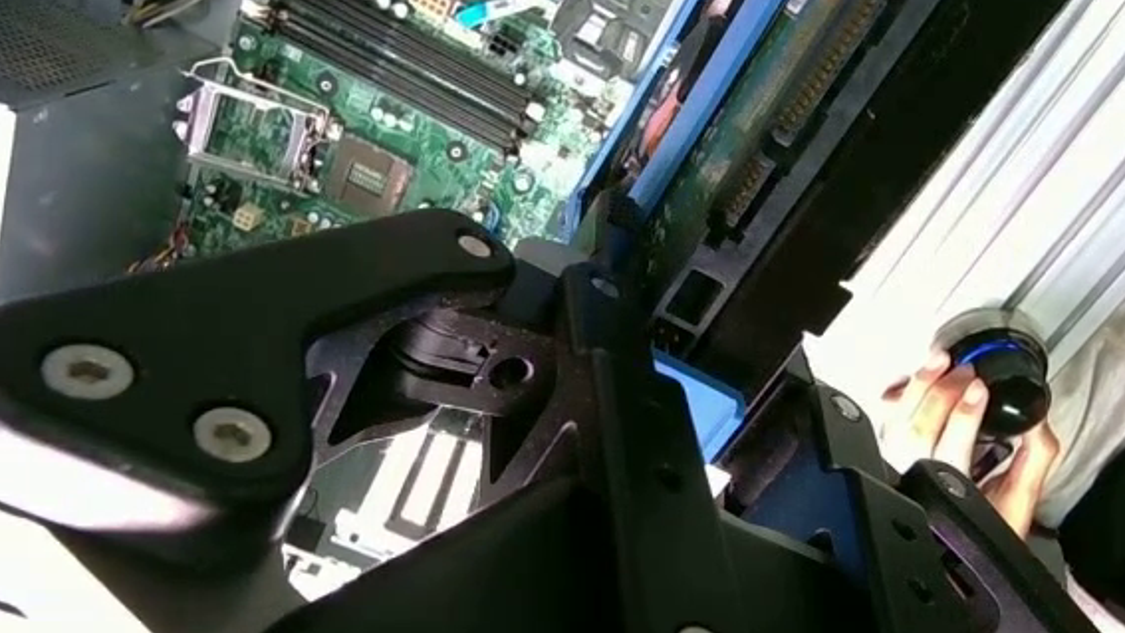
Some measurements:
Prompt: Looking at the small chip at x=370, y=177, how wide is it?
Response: About 1.6 inches.

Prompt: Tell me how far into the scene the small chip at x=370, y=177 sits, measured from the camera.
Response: It's about 17.0 inches away.

